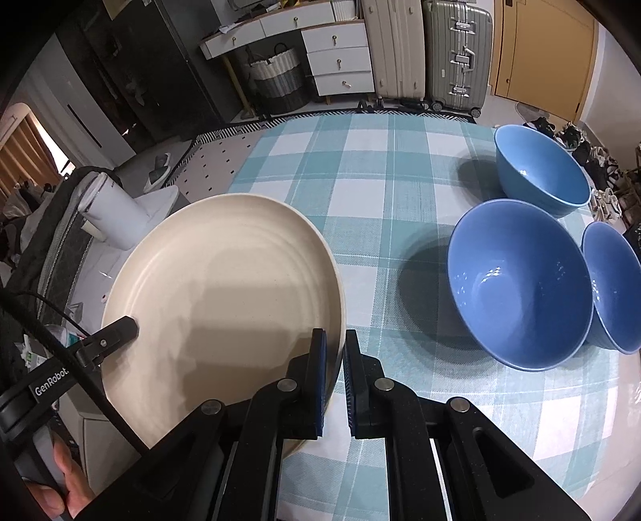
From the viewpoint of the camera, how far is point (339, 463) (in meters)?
0.20

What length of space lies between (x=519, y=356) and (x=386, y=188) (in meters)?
0.28

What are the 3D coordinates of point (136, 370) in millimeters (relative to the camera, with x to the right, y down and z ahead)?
(-149, 71, 133)

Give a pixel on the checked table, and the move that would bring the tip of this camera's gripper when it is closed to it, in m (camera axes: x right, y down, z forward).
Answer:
(369, 168), offset (0.058, -0.206, 0.226)

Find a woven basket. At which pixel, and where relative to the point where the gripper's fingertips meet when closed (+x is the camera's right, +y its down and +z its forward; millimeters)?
[277, 76], offset (-327, -1233, 948)

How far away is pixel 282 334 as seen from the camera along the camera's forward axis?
14.5cm

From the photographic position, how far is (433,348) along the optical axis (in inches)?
9.22

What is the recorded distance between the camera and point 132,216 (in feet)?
1.65

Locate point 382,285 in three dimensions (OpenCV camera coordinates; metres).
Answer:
(0.057, 0.010, 0.273)

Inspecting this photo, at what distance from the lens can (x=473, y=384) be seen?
0.21m

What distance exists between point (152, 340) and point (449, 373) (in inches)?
10.88

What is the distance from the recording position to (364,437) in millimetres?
67

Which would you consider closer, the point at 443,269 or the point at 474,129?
the point at 443,269

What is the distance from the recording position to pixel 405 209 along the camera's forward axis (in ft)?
1.02

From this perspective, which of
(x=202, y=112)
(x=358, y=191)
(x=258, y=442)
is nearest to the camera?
(x=258, y=442)

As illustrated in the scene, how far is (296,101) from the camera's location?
50.22 inches

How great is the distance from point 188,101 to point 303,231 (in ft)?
6.17

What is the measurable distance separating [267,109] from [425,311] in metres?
1.69

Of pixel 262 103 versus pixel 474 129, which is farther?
pixel 262 103

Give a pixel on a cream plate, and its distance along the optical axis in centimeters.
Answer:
(224, 289), 16.9 centimeters
